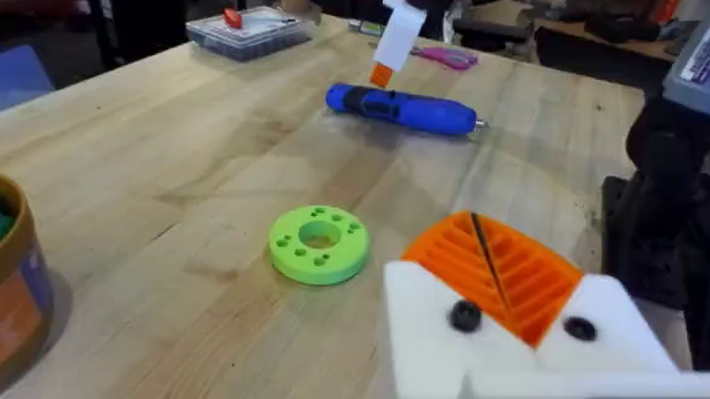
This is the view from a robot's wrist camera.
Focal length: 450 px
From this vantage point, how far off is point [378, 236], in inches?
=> 17.1in.
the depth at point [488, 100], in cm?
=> 73.3cm.
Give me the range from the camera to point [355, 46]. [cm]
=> 87.9cm.
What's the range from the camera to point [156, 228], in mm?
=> 413mm.
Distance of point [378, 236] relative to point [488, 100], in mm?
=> 410mm.
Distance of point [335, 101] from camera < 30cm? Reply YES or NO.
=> NO.
